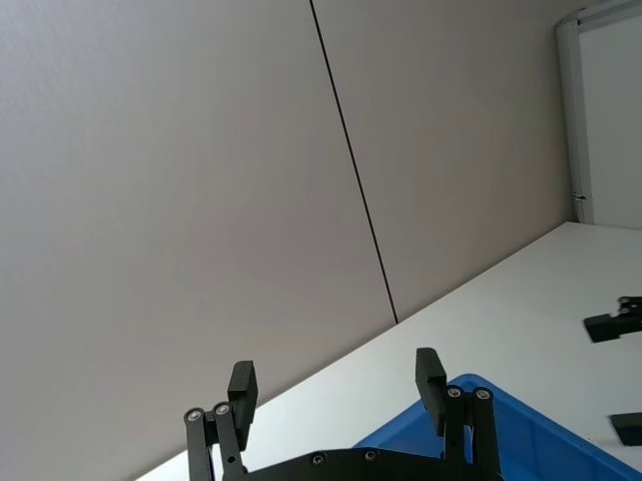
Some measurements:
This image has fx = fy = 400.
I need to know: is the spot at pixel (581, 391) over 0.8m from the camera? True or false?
false
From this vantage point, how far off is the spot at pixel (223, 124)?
Roughly 44.9cm.
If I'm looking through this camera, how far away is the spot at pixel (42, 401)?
That's 40.1cm.
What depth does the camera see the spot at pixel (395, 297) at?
59.5cm or so.
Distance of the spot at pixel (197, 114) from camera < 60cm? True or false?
true
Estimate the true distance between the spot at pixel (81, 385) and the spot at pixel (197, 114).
About 31.6cm.
